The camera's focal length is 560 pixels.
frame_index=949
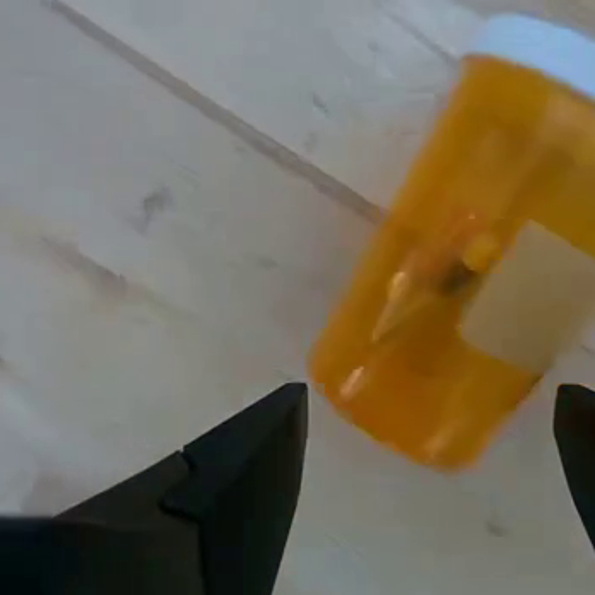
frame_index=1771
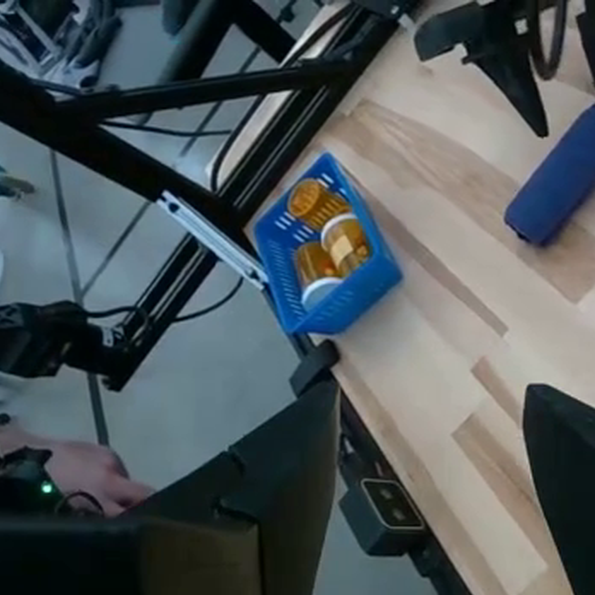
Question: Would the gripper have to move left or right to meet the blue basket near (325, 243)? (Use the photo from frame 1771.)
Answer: left

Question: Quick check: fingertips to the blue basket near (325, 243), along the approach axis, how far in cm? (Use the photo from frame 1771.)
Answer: ~41.6 centimeters

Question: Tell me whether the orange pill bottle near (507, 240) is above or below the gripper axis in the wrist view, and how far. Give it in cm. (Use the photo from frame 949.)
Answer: up 3.3 centimeters

